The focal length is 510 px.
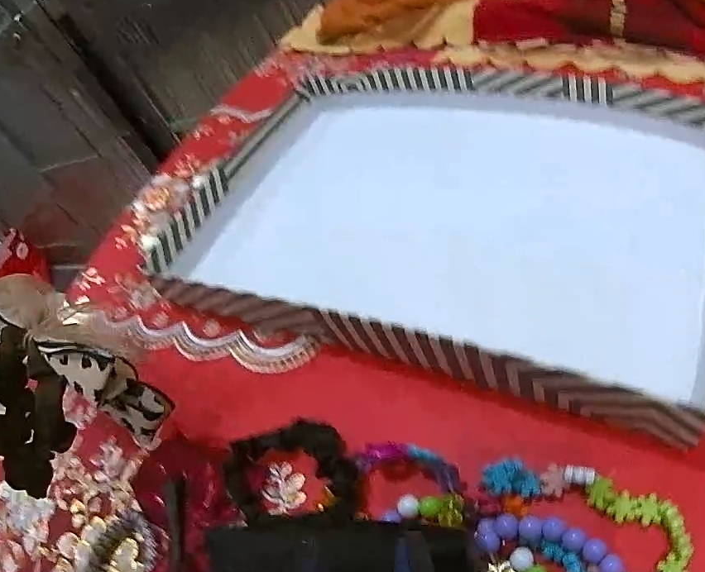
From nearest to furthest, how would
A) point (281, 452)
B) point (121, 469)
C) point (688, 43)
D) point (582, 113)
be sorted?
point (281, 452) → point (121, 469) → point (582, 113) → point (688, 43)

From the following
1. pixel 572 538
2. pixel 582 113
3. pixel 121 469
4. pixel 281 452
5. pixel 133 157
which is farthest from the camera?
pixel 133 157

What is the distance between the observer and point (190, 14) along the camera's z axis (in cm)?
90.9

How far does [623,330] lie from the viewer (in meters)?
0.22

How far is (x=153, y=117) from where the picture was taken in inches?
47.95

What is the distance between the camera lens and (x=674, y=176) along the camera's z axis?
27.1 cm

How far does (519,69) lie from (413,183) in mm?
179

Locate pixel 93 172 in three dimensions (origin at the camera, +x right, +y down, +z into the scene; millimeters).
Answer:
(-792, -399, 1435)

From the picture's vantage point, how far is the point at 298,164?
15.68 inches

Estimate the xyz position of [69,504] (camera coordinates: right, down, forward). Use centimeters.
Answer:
(-18.1, 12.7, 26.4)

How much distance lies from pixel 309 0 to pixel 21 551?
0.89 metres

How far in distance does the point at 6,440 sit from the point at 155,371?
4.80 inches

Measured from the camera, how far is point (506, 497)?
179 mm

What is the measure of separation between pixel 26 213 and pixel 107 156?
1.00m

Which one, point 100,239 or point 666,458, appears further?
point 100,239

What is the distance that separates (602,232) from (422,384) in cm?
13.4

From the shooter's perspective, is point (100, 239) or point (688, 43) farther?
point (100, 239)

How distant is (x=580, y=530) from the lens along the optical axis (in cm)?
15.7

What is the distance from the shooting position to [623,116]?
0.31m

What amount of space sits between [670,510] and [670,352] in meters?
0.08

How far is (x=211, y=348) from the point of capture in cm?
30.1

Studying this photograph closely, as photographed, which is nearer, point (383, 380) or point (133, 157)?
point (383, 380)

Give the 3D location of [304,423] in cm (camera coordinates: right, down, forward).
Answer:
(-2.2, 6.4, 23.1)
